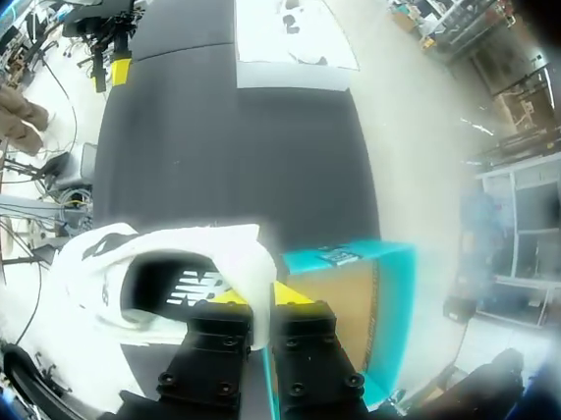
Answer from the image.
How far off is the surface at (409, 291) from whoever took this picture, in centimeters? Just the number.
31.7
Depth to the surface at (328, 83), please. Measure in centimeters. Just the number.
44.9
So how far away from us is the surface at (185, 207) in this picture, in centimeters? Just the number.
40.2
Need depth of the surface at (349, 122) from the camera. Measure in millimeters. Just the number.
476
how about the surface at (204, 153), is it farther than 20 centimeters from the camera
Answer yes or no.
yes
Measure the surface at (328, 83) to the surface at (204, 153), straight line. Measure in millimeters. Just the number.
353
